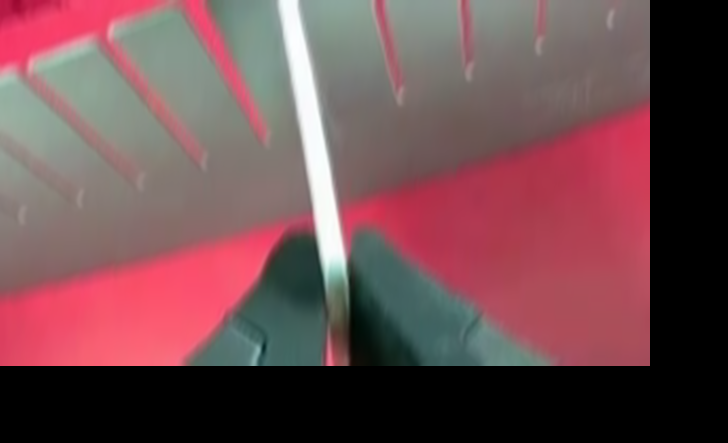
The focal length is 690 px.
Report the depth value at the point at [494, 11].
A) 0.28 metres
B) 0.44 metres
A) 0.28 metres
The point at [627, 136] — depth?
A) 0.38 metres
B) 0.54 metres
A) 0.38 metres
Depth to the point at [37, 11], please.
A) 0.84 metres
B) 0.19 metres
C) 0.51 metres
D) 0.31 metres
C) 0.51 metres
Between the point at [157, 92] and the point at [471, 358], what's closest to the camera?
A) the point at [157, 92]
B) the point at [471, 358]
B) the point at [471, 358]
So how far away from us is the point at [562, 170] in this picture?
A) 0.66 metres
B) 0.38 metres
B) 0.38 metres
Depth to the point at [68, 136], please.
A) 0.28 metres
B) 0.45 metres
A) 0.28 metres
